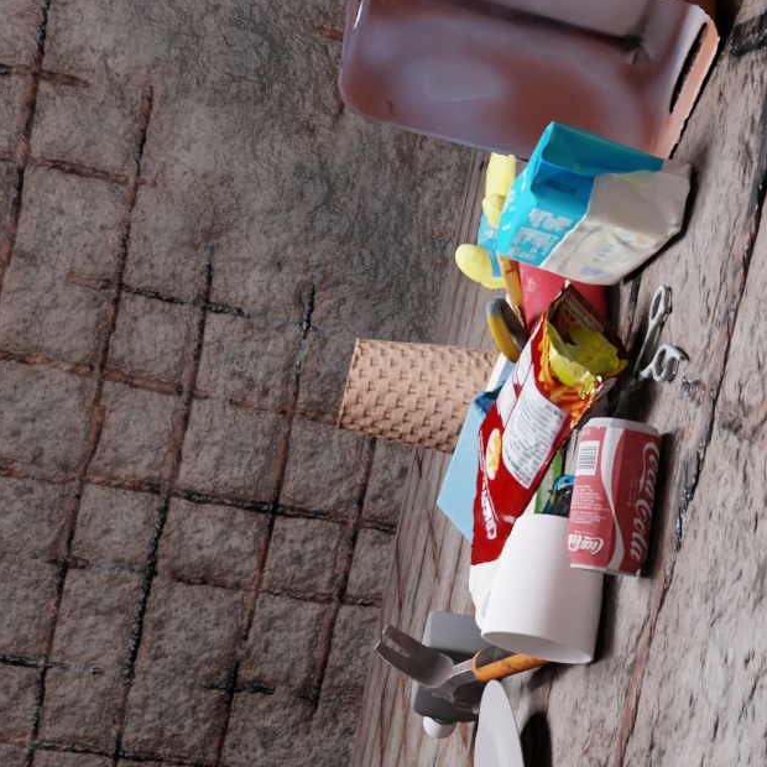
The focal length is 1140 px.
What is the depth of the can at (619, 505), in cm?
73.9
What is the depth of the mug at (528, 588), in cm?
83.4
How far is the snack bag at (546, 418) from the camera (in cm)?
88.1
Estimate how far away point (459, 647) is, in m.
1.171
